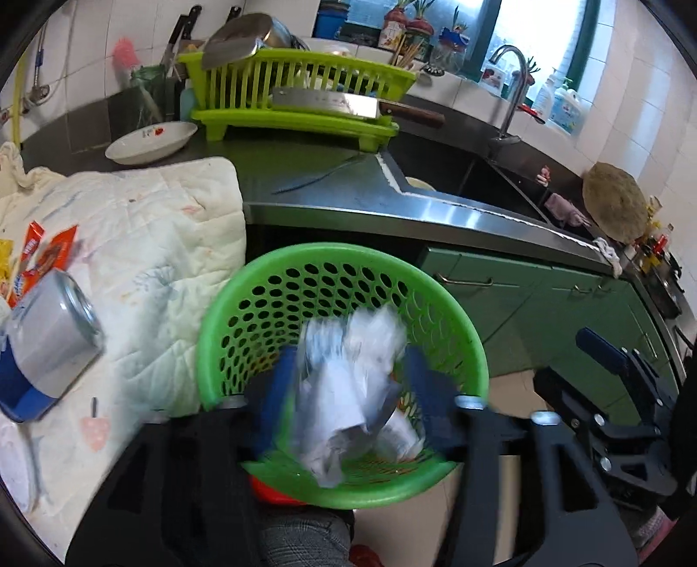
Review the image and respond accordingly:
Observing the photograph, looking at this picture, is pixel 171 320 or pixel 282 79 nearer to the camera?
pixel 171 320

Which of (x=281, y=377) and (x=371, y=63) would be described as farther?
(x=371, y=63)

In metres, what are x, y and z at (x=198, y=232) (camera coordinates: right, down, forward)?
(-0.163, -0.053, 0.252)

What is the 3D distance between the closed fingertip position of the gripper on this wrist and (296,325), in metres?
0.259

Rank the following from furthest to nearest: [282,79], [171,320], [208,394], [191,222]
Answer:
1. [282,79]
2. [191,222]
3. [171,320]
4. [208,394]

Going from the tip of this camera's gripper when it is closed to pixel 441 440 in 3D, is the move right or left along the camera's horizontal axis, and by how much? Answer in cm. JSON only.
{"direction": "right", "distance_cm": 2.7}

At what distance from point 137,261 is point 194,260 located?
75 millimetres

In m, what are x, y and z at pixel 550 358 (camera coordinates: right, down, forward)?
(0.957, 0.368, 0.989)

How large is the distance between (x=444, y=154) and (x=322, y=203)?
61.0 centimetres

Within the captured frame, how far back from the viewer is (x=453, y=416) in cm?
7.5

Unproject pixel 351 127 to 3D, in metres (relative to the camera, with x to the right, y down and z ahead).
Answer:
(0.001, -0.270, 0.417)

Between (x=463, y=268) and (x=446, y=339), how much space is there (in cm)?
17.6

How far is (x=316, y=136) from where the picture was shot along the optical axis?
0.488 meters

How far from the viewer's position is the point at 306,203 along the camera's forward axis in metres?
0.311

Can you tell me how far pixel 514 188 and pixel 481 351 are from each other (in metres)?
0.565

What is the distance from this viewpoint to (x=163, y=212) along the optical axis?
0.742ft

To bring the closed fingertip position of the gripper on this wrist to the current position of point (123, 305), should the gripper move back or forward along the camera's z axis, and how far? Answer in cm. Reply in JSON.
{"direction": "forward", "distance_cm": 2.5}

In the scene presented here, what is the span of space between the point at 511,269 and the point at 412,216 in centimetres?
25.5

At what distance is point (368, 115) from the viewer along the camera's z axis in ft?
1.328

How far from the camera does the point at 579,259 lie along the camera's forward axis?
1.512ft

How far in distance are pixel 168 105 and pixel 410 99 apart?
65.5 centimetres

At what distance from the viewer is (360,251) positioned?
0.314m

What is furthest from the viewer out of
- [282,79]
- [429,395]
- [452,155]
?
[452,155]

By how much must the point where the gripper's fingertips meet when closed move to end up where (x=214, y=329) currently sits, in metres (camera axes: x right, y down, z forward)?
(-0.116, 0.005, 0.076)

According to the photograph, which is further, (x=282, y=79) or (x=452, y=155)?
(x=452, y=155)

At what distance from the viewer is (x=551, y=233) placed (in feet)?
1.533

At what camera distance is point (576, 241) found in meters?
0.501
